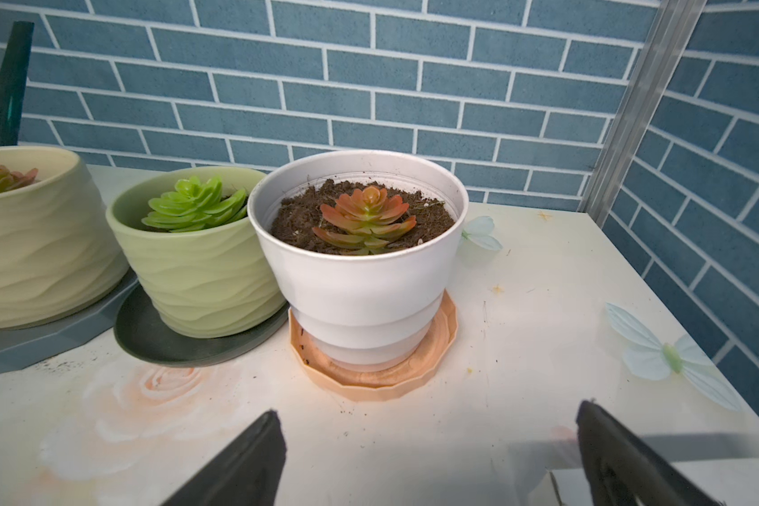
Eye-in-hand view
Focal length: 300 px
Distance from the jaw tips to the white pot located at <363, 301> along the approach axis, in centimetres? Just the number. 6.7
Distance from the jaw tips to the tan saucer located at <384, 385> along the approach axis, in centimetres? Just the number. 9.1
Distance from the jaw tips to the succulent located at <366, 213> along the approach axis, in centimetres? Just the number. 12.0
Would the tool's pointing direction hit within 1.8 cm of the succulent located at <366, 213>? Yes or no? no
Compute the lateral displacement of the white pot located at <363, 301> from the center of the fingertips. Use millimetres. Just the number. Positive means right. -32
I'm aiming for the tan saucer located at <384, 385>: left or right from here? left
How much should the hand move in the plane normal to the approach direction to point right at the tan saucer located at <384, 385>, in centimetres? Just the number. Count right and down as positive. -2.9, 9.3
